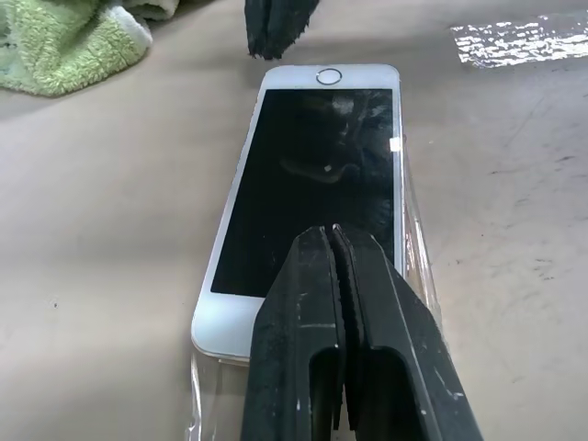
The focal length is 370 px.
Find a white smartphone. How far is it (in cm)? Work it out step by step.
Position in the image: (322, 160)
Edges: (229, 190), (404, 240)
Span in pixels = √((404 - 229)² + (240 - 190)²) = 182 px
Physical span ≈ 5.9 cm
Distance = focal length · physical span / span in pixels = 370 · 5.9 / 182 = 12.0 cm
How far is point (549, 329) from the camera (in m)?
0.091
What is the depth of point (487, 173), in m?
0.128
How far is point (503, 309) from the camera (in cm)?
9.6
